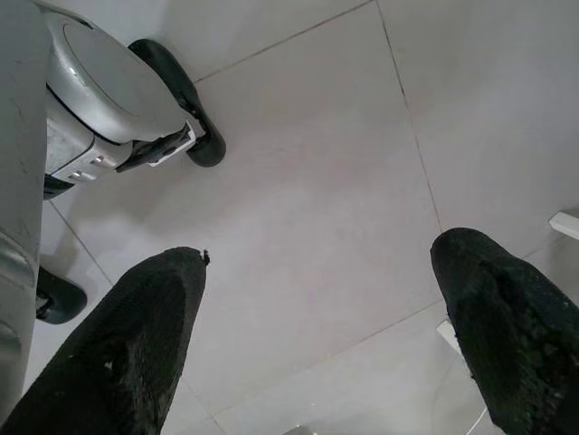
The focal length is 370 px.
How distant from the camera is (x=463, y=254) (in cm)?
8.3

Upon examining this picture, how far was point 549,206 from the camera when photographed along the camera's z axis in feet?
2.738

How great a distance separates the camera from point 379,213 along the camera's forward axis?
0.717 m

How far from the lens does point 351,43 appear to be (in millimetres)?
600

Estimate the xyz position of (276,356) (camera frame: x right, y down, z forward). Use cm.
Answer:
(-3.0, 31.0, 78.3)

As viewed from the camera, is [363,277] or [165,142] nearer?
[165,142]

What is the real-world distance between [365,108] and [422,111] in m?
0.112

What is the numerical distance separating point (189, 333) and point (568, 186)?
1.011 m

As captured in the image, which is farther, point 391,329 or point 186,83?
point 391,329

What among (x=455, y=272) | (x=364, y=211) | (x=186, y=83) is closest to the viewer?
(x=455, y=272)

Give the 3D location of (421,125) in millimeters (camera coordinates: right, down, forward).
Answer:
(244, -162, 678)

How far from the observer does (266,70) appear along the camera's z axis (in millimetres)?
590

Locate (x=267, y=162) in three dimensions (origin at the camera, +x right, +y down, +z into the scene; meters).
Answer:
(-0.040, -0.087, 0.640)

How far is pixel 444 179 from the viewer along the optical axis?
0.728 metres

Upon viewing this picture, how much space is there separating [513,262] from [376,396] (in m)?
0.935

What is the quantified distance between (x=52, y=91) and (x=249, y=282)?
0.550 meters

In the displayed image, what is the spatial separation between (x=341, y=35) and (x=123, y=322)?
0.623 metres

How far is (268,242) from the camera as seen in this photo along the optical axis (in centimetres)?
69.0

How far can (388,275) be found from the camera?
76.9 centimetres

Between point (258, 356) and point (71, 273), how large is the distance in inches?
15.72

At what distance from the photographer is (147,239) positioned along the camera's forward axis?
63.8cm

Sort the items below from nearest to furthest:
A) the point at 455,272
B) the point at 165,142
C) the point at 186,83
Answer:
the point at 455,272 → the point at 165,142 → the point at 186,83

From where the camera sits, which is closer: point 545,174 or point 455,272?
point 455,272
